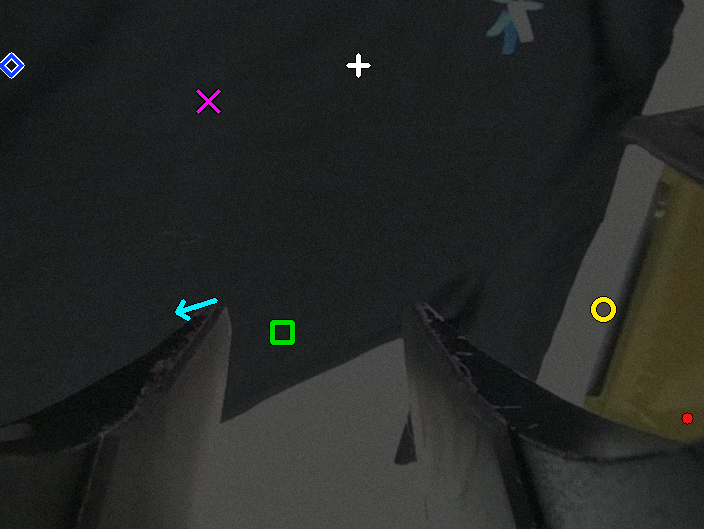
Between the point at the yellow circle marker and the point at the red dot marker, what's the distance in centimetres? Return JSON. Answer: {"result_cm": 12.5}
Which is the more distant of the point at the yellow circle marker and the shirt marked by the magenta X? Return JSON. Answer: {"result": "point at the yellow circle marker"}
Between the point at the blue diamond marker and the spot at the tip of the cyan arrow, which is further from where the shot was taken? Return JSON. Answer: {"result": "spot at the tip of the cyan arrow"}
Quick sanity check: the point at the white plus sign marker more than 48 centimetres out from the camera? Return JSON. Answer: {"result": false}
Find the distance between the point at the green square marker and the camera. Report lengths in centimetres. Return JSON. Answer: {"result_cm": 26.8}
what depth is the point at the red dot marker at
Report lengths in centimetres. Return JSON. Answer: {"result_cm": 59.4}
